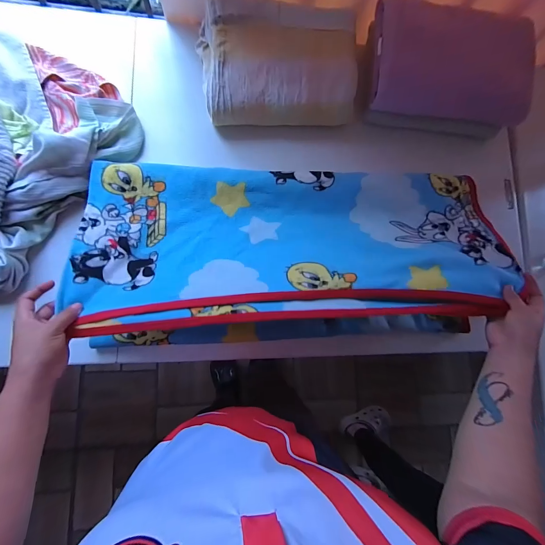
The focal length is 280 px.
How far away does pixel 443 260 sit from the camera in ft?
1.624

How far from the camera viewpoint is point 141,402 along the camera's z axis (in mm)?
1347

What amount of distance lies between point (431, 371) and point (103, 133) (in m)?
1.417

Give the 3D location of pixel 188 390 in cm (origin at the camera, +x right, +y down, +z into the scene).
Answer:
(-36.7, 51.6, 124.0)

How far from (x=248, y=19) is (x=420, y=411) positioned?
1.504m

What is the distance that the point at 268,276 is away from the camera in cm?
46.9

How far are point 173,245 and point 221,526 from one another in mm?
412

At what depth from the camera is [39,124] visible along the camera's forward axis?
56.0 centimetres

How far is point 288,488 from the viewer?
0.241 m

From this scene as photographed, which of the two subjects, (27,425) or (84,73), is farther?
(84,73)

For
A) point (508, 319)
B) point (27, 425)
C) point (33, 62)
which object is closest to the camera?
point (27, 425)

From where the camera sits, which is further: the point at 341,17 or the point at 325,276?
the point at 341,17

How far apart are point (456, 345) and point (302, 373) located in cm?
71.2

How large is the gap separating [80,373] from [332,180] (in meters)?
1.244

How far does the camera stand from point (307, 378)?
1.212 m

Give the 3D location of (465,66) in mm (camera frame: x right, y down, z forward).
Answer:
(425, -453, 624)

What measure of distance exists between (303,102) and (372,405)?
1.232m

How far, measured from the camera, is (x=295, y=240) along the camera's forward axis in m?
0.548

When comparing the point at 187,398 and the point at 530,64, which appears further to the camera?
the point at 187,398

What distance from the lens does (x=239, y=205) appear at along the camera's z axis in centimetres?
57.4

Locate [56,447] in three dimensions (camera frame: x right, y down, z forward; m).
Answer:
(-0.846, 0.682, 1.108)

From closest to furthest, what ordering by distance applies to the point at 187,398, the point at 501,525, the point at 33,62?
the point at 501,525 → the point at 33,62 → the point at 187,398

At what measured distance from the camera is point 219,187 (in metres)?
0.570
